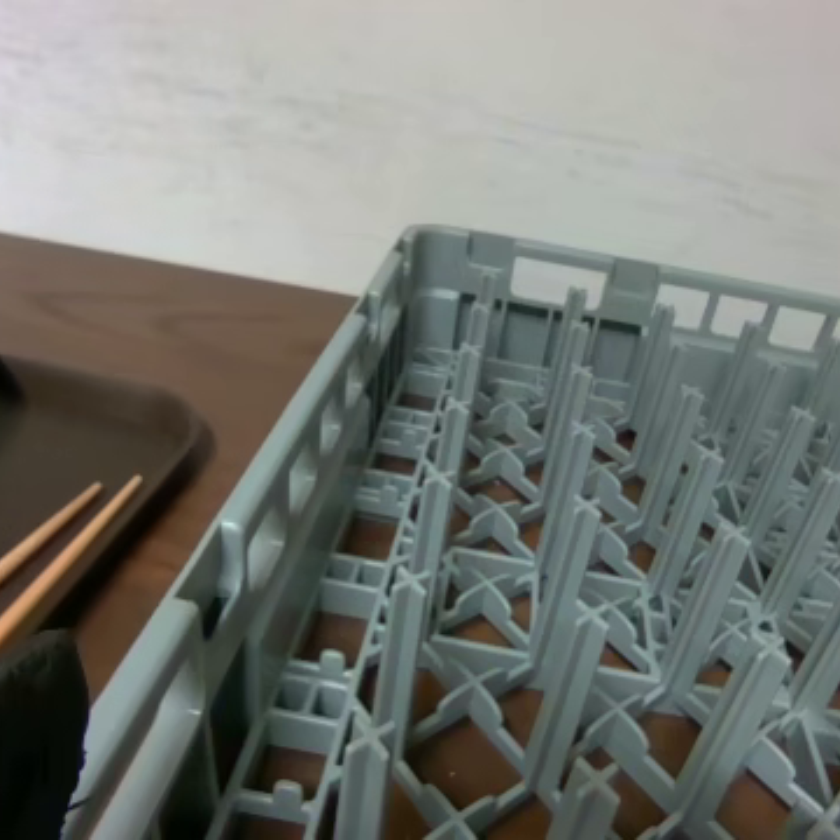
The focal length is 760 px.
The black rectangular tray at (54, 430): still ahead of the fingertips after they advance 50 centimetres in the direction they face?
no

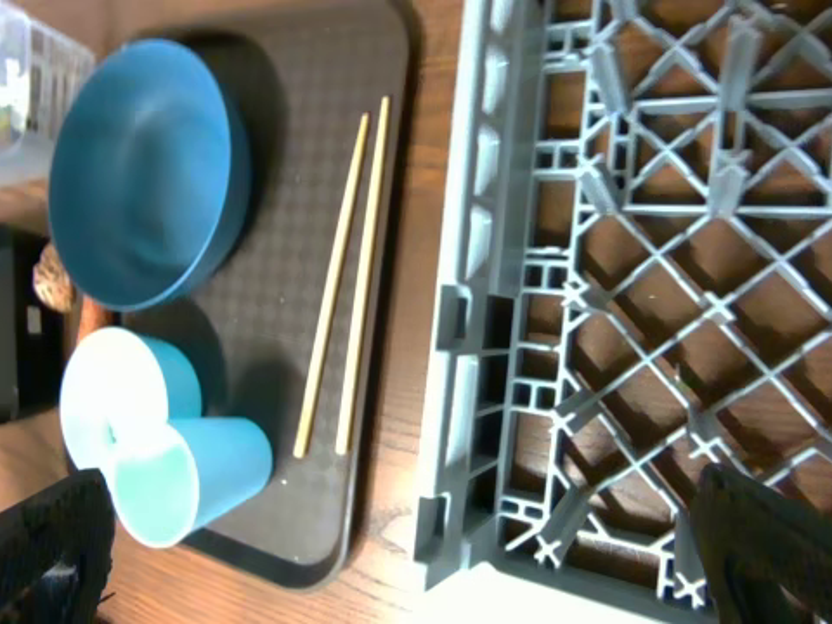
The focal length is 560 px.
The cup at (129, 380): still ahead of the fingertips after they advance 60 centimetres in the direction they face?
no

